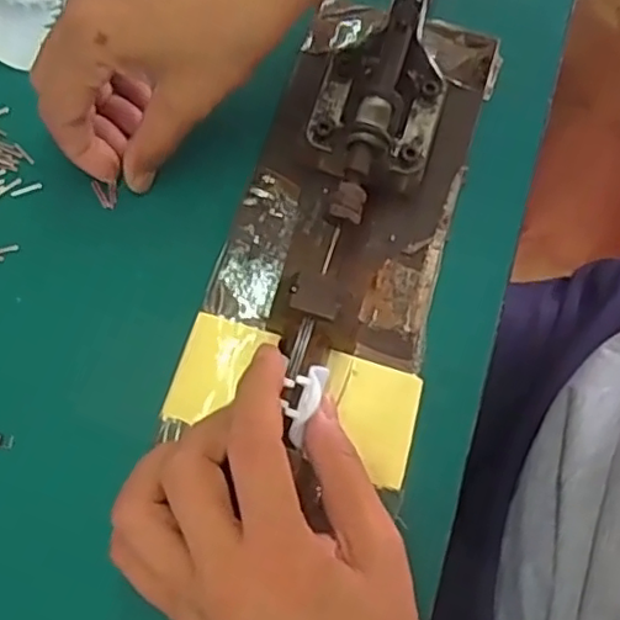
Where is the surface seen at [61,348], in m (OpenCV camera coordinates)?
(-0.117, 0.018, 0.330)

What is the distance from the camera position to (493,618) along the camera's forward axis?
1.369 feet

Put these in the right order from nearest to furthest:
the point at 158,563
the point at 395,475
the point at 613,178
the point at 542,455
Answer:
the point at 158,563 → the point at 395,475 → the point at 542,455 → the point at 613,178

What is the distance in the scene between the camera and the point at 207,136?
359 millimetres

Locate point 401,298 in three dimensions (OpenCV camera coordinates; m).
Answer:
(0.042, -0.005, 0.336)

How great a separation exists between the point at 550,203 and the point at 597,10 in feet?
1.009

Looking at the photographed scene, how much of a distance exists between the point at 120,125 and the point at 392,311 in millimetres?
161

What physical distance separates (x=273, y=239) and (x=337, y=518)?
0.136m

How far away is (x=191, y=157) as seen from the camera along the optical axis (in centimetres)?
35.8

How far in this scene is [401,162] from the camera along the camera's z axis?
0.327m

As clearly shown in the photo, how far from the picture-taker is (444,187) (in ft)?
1.154

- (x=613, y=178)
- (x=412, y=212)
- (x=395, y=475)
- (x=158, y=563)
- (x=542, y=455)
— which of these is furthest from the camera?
(x=613, y=178)

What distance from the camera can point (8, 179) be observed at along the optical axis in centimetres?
35.0

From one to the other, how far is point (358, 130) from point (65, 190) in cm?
15.1

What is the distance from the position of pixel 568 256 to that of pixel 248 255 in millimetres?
724

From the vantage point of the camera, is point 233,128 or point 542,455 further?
point 542,455

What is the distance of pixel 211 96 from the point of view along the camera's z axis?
30.1 cm

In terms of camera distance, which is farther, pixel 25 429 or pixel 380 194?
pixel 380 194

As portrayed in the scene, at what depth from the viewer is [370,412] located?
0.321m

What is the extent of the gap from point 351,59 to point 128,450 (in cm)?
21.2

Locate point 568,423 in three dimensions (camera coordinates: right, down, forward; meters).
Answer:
(0.146, 0.064, 0.411)

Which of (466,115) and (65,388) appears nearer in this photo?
(65,388)

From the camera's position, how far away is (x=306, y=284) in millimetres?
285
